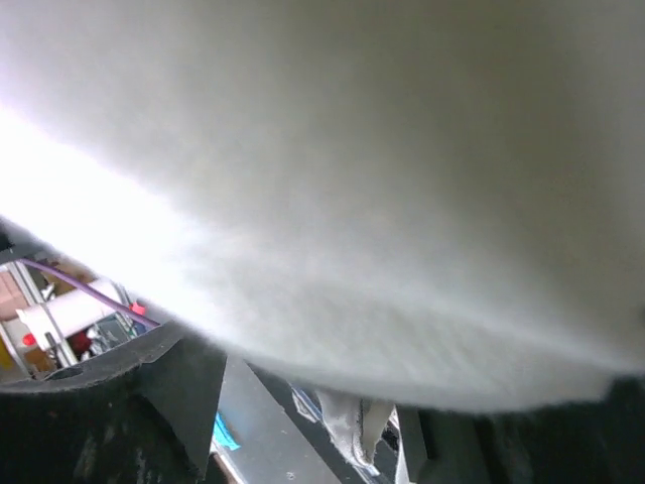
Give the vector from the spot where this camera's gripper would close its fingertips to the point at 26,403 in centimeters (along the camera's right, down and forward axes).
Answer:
(-2.9, -0.1, -10.4)

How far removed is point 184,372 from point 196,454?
0.96 inches

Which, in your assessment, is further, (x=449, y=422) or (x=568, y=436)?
(x=449, y=422)

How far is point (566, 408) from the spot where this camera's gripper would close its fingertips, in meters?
0.112

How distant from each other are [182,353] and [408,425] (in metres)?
0.059

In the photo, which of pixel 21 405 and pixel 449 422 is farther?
pixel 449 422

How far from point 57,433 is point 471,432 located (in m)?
0.058

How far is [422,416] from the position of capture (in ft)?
0.290

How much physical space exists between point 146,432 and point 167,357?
0.015m

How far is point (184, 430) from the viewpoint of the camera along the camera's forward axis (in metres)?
0.093

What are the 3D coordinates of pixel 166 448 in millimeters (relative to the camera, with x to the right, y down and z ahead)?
(-34, 43, 83)

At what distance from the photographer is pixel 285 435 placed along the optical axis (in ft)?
1.473

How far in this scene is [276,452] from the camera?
0.500m

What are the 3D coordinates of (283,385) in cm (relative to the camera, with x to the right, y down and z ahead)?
(-4.2, 14.0, 39.2)

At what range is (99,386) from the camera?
0.061m

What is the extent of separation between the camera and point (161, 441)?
0.081 meters

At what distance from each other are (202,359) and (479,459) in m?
0.073

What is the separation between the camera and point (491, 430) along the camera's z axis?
0.178ft

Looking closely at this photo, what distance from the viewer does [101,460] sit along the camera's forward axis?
6.2 centimetres

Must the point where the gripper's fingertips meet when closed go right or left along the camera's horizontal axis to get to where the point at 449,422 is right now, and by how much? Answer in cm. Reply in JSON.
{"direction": "right", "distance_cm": 2.8}

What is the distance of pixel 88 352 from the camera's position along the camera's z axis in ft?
6.061

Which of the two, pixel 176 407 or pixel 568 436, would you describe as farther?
pixel 176 407

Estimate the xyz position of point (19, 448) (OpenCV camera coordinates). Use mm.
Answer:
(-38, 25, 48)

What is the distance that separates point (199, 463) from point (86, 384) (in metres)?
0.054
